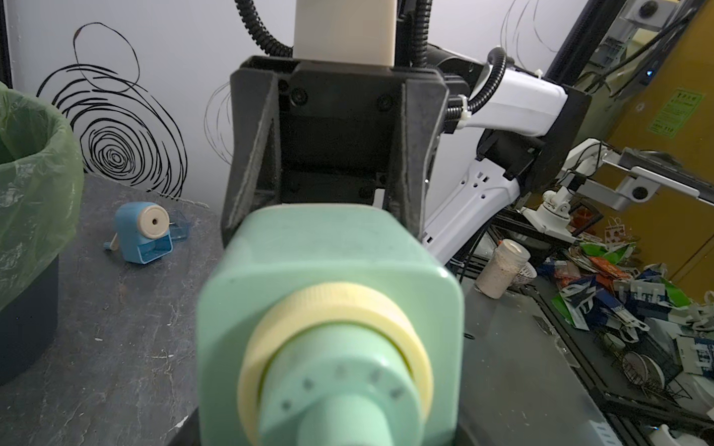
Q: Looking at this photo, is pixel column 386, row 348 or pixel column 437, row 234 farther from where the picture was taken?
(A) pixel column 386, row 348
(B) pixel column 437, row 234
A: B
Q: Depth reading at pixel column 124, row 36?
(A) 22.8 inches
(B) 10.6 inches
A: A
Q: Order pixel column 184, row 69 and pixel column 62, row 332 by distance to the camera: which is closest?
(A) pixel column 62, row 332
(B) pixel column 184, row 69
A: A
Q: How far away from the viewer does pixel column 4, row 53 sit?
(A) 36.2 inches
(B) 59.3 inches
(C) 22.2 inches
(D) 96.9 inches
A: C
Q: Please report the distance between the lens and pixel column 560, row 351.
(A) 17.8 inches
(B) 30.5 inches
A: B
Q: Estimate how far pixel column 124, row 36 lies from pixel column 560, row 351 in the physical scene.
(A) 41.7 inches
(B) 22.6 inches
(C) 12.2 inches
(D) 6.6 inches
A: A
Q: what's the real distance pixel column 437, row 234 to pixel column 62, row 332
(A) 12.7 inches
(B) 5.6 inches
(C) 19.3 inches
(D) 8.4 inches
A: C
